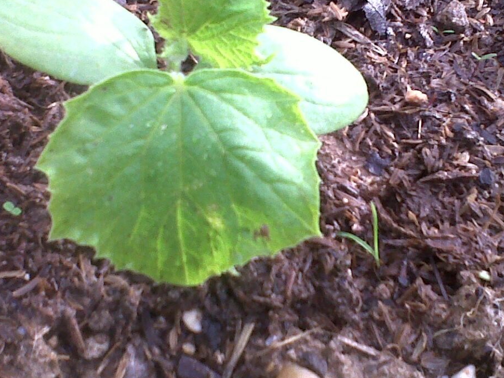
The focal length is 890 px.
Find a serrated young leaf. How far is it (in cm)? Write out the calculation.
Location: (183, 172)
Opposite edges: (40, 169), (317, 172)
Size in pixels = sqrt((317 - 40)^2 + (172 - 169)^2) = 277 px
Physical size: about 5.3 cm
Distance from the camera = focal length * physical size / size in pixels = 890 * 5.3 / 277 = 17.0 cm
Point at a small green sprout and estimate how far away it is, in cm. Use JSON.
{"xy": [176, 119], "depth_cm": 17.4}
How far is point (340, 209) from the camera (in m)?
0.207
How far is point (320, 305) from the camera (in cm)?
20.1
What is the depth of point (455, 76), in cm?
23.6
